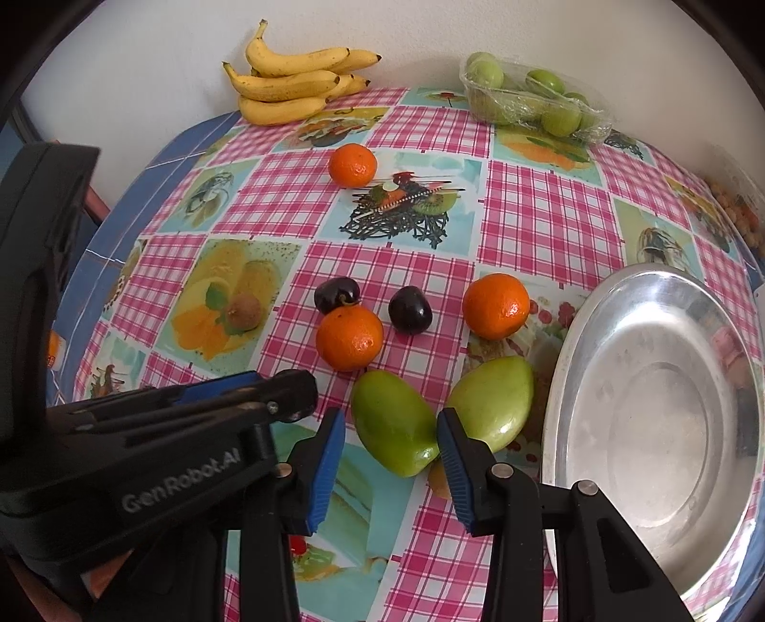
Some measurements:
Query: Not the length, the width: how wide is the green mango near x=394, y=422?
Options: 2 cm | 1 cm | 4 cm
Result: 4 cm
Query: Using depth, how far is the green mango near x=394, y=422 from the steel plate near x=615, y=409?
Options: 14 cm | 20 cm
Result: 14 cm
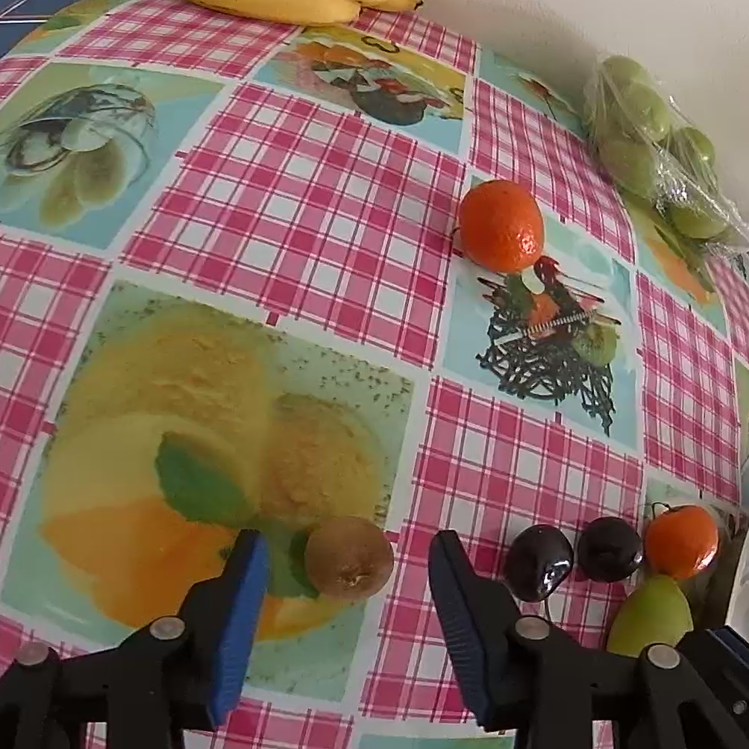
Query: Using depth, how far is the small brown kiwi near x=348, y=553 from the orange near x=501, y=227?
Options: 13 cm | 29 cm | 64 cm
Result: 13 cm
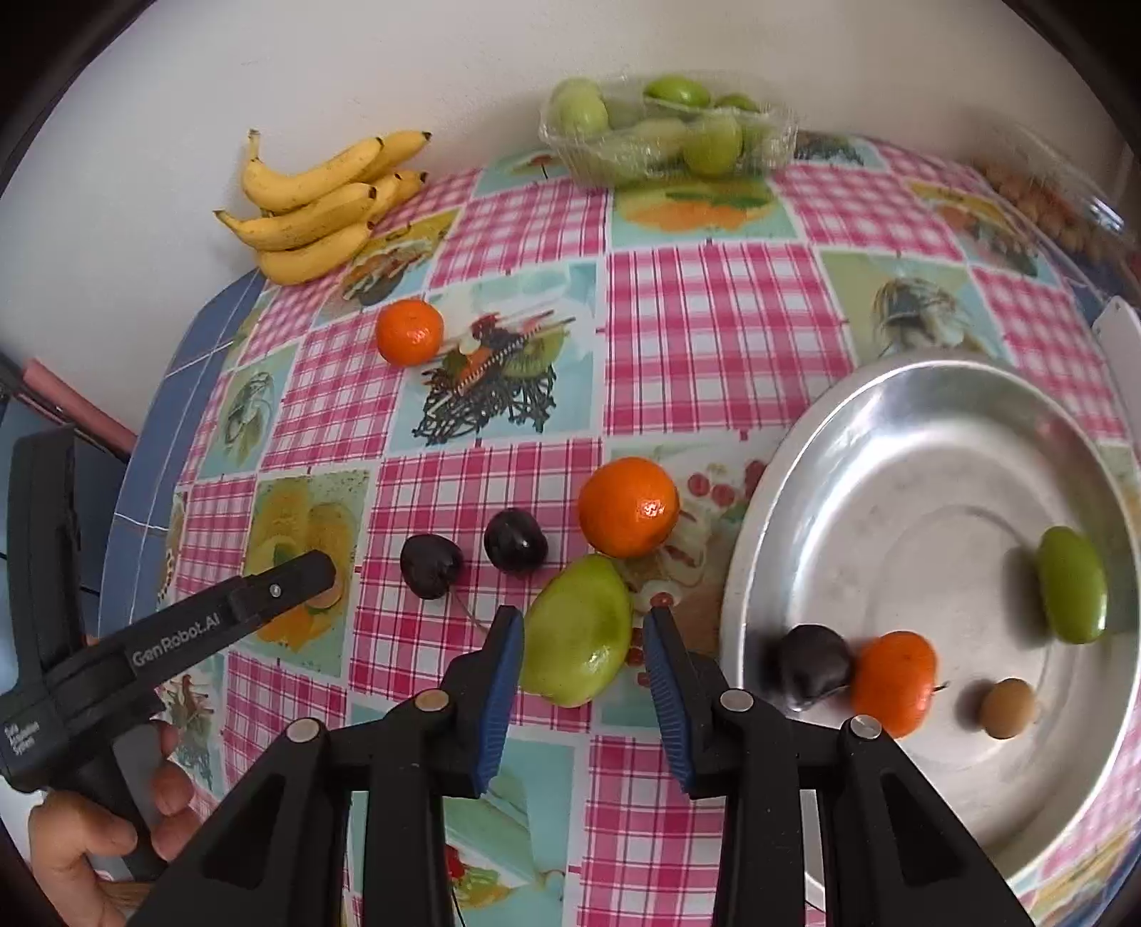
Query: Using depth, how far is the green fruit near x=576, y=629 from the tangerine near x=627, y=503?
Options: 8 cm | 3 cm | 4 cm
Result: 4 cm
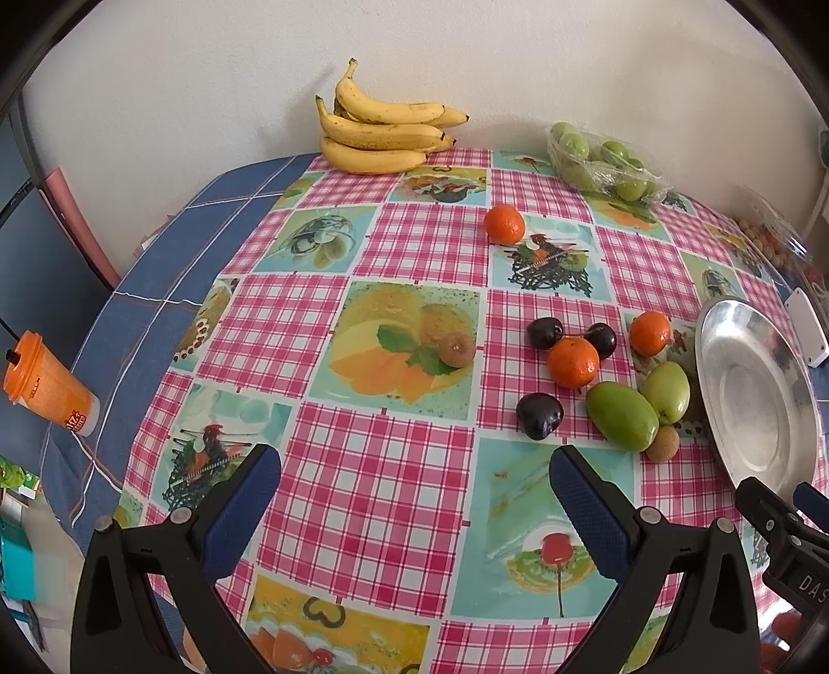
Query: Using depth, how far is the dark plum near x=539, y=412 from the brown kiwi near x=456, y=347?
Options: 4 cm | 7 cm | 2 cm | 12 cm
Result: 7 cm
